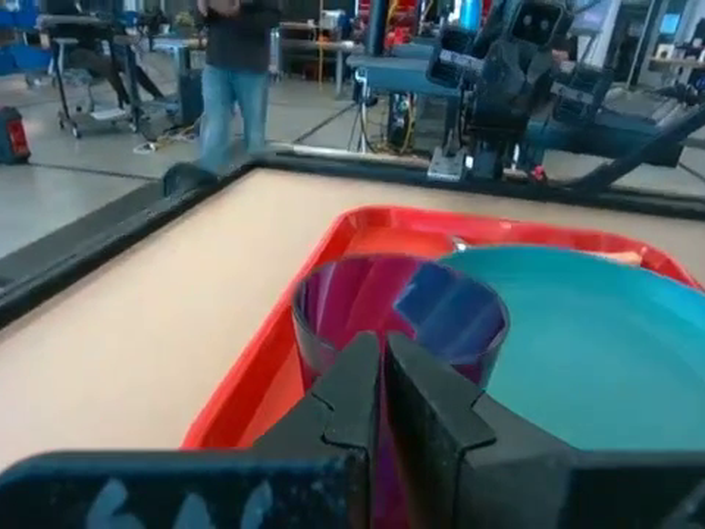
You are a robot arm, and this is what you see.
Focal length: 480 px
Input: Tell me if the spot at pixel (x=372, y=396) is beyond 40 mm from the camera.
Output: Yes.
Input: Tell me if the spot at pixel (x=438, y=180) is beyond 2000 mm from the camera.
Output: No.
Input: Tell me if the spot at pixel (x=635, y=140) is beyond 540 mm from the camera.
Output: Yes.
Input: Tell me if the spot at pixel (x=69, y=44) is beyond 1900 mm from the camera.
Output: Yes.
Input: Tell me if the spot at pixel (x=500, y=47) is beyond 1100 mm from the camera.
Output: No.
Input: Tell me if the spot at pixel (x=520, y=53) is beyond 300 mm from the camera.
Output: Yes.
